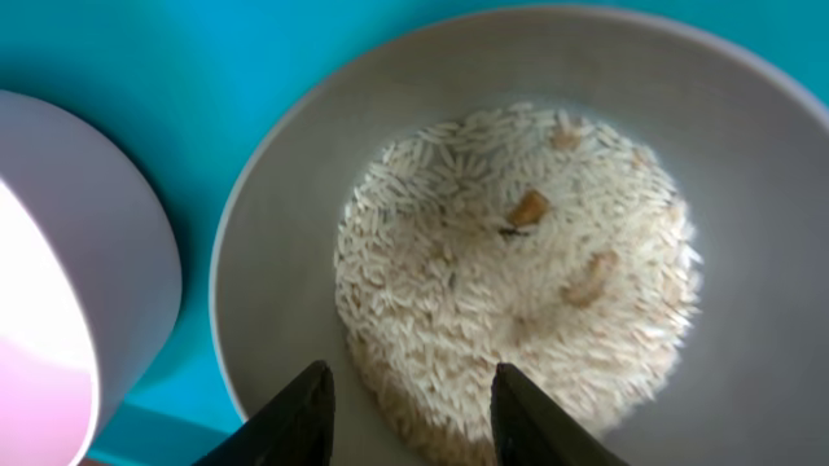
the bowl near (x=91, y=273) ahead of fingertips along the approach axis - 0.008 m
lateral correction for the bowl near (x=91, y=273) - left
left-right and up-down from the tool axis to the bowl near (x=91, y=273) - left by 0.071 m, up by 0.024 m
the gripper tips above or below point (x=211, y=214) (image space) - below
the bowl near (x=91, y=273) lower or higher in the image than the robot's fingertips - higher
